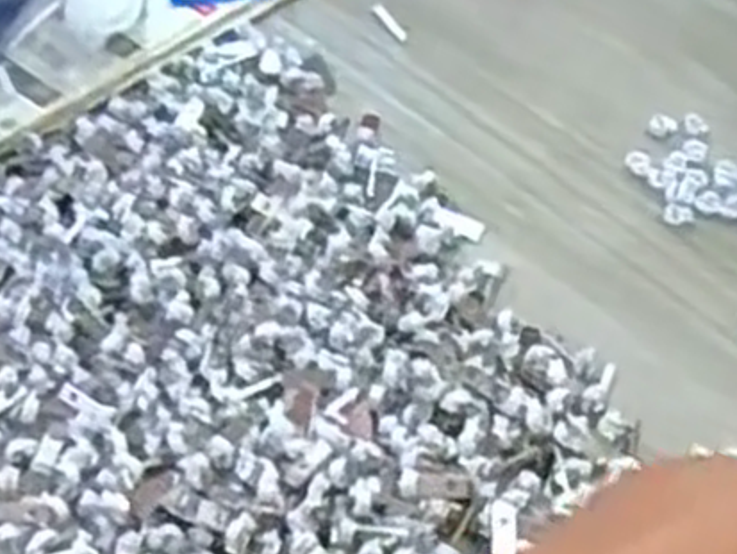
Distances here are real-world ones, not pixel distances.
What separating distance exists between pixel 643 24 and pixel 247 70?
0.532ft

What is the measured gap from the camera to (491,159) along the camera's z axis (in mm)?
480

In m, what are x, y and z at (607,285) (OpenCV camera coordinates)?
(0.082, 0.003, 0.447)

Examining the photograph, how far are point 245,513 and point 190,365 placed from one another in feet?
0.185

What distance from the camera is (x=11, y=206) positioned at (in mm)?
450

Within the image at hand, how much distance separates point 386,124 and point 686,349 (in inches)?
5.50

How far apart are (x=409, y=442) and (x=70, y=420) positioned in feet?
0.346

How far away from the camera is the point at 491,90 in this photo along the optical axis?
502mm

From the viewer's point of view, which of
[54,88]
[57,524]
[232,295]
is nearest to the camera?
[57,524]

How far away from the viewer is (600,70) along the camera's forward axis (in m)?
0.510

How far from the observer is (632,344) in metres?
0.431

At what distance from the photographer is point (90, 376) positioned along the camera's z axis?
1.339ft

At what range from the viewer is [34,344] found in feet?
1.361

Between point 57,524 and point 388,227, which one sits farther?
point 388,227

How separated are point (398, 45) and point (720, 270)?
15.5 cm

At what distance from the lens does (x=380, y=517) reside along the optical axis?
0.377m

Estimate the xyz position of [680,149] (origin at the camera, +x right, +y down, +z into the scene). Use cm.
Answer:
(11.7, -4.8, 48.4)

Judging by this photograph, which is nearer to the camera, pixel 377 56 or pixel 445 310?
pixel 445 310

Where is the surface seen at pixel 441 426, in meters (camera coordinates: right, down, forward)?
(0.022, 0.045, 0.393)

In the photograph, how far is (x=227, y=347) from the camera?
0.411 meters

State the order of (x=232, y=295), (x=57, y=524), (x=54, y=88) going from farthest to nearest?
(x=54, y=88) → (x=232, y=295) → (x=57, y=524)

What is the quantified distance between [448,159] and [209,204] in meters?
0.091

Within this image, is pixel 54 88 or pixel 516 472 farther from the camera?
pixel 54 88
